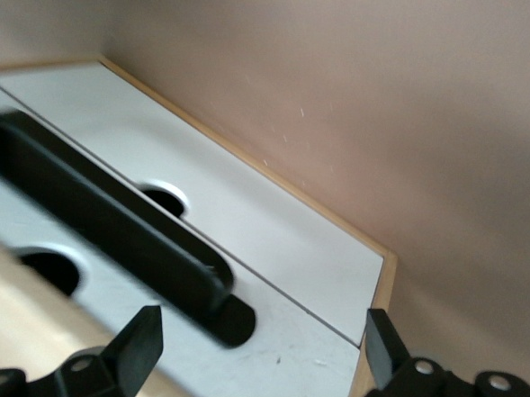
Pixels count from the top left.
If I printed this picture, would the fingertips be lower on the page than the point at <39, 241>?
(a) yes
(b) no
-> a
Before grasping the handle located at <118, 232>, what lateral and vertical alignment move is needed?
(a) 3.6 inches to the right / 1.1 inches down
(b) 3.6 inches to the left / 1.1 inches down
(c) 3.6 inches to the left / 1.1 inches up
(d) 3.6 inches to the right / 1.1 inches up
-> c
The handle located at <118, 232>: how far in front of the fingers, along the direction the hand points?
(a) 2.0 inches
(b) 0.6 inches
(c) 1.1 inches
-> a
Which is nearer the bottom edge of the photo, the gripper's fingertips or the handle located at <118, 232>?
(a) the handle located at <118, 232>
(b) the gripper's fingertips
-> b
